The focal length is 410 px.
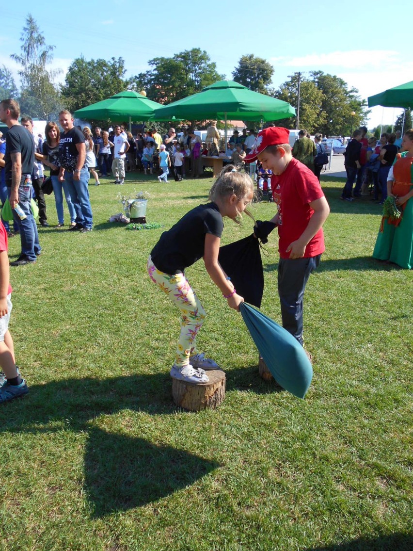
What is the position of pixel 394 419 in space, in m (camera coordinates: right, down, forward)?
(1.32, 1.02, 2.90)

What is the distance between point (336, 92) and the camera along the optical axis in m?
65.3

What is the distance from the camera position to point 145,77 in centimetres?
7094

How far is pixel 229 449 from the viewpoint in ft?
8.77

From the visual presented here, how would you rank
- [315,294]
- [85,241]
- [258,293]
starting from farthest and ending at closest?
[85,241], [315,294], [258,293]

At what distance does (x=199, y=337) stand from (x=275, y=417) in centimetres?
132

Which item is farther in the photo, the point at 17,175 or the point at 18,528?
the point at 17,175

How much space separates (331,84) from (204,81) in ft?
67.5

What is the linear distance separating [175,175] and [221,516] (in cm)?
1565

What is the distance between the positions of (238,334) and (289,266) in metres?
1.27

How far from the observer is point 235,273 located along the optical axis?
3.20 meters

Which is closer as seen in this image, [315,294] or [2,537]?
[2,537]

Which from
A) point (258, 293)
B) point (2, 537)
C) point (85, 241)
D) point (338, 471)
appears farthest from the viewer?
point (85, 241)

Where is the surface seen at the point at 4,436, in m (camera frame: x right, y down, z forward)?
(-1.36, 1.08, 2.77)

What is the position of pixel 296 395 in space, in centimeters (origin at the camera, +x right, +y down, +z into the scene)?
(56, 75, 258)

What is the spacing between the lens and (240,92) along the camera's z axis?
14.9 m

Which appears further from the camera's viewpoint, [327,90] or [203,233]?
[327,90]

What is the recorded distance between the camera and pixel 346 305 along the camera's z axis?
15.6 feet

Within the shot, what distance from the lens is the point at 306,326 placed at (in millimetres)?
4285

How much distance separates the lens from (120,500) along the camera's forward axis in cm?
232

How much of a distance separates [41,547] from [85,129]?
13.8 metres

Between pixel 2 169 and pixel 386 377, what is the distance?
691cm

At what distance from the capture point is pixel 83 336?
4.15 metres
